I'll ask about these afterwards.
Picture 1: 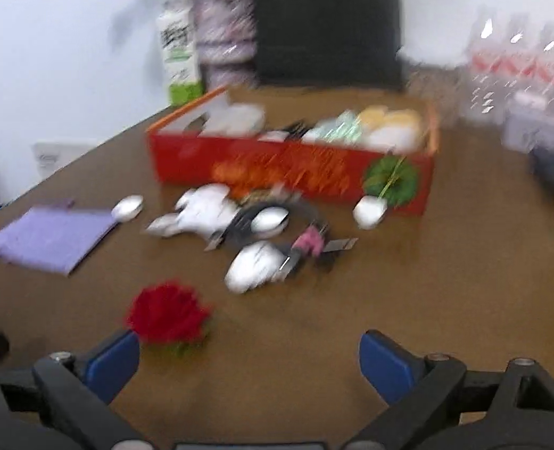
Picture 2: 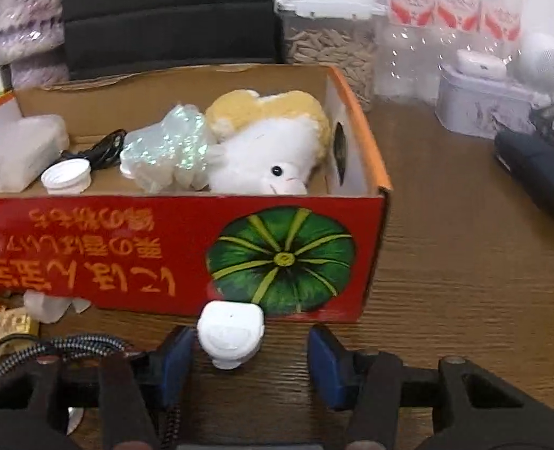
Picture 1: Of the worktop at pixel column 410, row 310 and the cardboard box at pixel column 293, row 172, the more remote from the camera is the cardboard box.
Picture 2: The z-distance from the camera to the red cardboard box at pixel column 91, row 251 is 15.7 centimeters.
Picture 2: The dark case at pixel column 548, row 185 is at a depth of 26.1 centimeters.
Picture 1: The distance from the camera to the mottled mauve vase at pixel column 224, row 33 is 66.5 centimeters.
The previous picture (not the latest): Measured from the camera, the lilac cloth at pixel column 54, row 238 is 38.6 centimeters away.
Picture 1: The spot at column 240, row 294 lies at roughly 31.2 centimeters from the camera.
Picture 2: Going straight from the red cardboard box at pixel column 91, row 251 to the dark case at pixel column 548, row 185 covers 31.8 centimeters.
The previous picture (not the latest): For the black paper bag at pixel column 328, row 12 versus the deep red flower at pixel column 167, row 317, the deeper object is the black paper bag.
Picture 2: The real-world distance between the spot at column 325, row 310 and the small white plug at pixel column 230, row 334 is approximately 4.9 centimeters.
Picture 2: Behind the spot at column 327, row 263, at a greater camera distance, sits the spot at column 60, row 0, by 20.9 centimeters.
